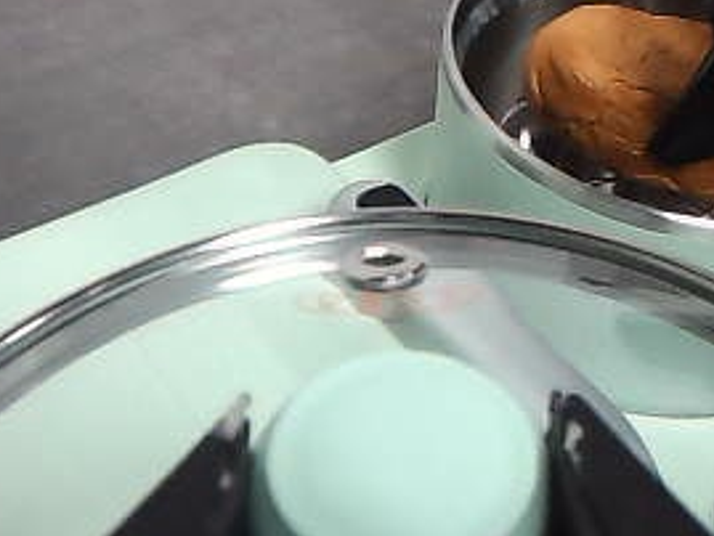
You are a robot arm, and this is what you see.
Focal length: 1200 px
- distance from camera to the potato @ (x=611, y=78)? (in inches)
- Looks like 16.0 inches.
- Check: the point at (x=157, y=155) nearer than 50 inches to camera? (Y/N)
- Y
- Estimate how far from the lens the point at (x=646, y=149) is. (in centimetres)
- Approximately 40.7 centimetres.
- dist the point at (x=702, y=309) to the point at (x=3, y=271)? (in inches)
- That's roughly 10.4 inches.
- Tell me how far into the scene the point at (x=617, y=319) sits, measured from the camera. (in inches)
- 14.6 inches from the camera.
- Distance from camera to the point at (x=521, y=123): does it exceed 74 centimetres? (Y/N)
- N
